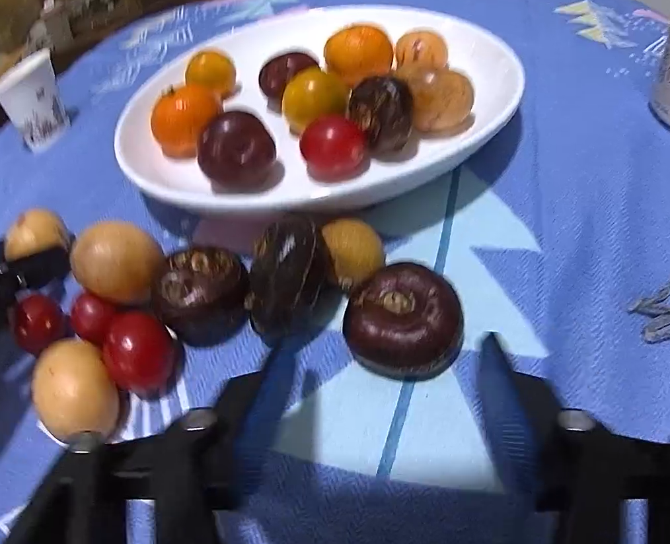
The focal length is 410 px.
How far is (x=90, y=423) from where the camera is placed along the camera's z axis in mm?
128

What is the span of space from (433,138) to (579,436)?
0.174 metres

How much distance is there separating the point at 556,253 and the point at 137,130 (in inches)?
9.81

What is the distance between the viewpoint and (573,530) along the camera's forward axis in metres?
0.045

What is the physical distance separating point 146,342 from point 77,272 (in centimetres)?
4.8

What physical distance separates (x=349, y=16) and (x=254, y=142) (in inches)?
8.02

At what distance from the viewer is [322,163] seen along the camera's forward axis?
185 millimetres

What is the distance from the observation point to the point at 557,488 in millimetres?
59

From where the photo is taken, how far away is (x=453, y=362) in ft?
0.462

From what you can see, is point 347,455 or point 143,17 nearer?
point 347,455

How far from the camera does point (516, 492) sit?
0.107m

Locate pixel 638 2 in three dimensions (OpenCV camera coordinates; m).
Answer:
(0.413, -0.375, 0.353)

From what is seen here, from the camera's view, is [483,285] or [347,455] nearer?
[347,455]

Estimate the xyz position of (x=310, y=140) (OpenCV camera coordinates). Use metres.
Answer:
(-0.012, -0.061, 0.184)

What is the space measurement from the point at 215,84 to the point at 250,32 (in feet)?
0.283

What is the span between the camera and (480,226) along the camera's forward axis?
177 mm

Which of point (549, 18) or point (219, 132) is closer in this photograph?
point (219, 132)

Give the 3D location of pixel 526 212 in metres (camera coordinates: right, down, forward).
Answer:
(0.091, -0.027, 0.177)

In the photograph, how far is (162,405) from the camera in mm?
149

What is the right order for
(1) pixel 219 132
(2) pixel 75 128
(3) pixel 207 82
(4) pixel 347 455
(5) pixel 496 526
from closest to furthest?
(5) pixel 496 526 → (4) pixel 347 455 → (1) pixel 219 132 → (3) pixel 207 82 → (2) pixel 75 128

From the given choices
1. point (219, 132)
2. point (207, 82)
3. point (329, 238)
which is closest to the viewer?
point (329, 238)

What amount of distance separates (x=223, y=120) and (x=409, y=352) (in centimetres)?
13.4

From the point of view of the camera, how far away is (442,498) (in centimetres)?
11.2
